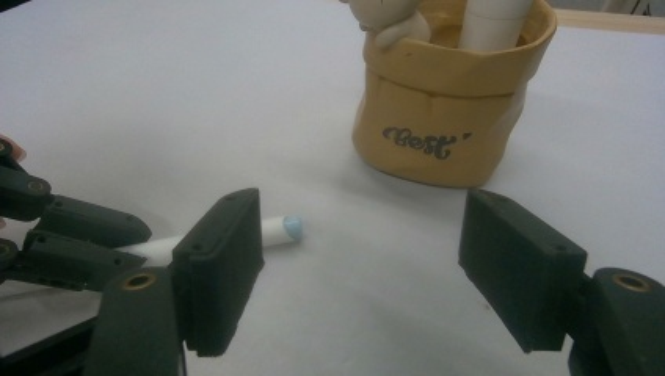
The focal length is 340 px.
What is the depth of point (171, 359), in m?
0.048
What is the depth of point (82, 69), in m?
0.318
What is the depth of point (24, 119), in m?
0.266
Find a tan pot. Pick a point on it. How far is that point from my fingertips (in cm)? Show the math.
Where the fingertips would meet: at (359, 208), depth: about 11.2 cm
Tan pot: at (439, 110), depth: about 14.4 cm
Forward = object depth - fingertip depth = 14.4 - 11.2 = 3.2 cm
Right of the fingertips: about 3.7 cm
Down from the fingertips: about -3.9 cm
Total distance = sqrt(forward^2 + right^2 + down^2) = sqrt(3.2^2 + 3.7^2 + (-3.9)^2) = 6.3 cm
